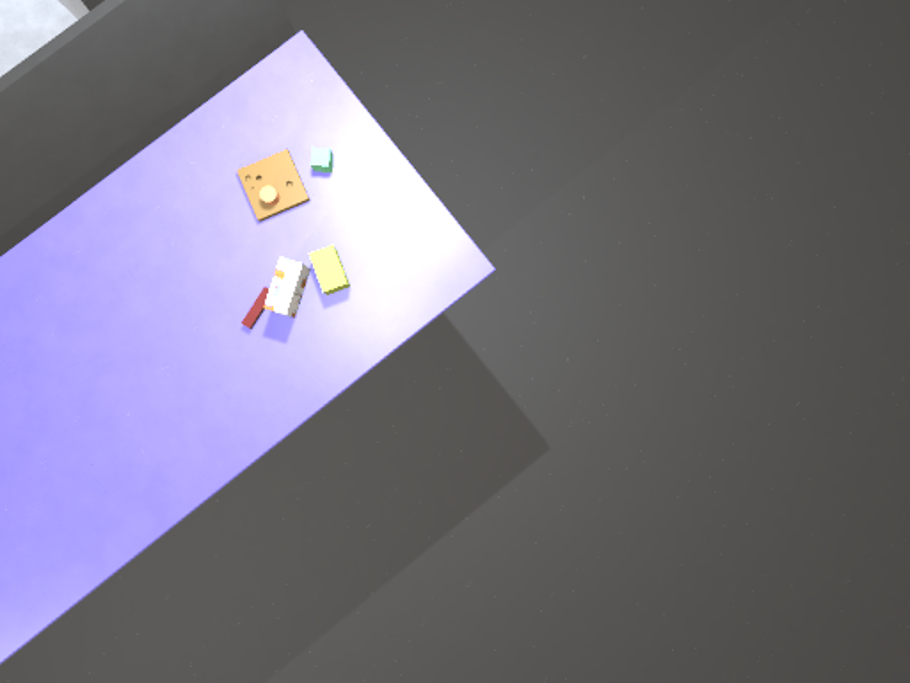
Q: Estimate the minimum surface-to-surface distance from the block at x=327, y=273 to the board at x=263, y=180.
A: Approx. 10.5 cm.
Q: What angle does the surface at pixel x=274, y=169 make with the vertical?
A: Approx. 90°.
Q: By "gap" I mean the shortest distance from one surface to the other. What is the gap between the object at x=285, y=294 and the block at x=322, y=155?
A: Approx. 18.6 cm.
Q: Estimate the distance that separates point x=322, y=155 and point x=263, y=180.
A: Approx. 12.5 cm.
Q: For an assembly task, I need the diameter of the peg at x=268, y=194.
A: Approx. 3.1 cm.
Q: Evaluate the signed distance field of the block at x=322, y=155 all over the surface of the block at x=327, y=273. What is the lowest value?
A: Approx. 15.1 cm.
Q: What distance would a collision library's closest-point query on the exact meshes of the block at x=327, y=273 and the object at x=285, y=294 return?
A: Approx. 1.3 cm.
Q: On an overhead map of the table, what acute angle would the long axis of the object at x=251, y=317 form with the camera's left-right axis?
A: Approx. 59°.
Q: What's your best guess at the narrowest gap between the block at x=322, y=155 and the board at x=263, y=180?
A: Approx. 2.9 cm.
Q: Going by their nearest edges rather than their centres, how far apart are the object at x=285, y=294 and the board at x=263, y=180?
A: Approx. 9.7 cm.
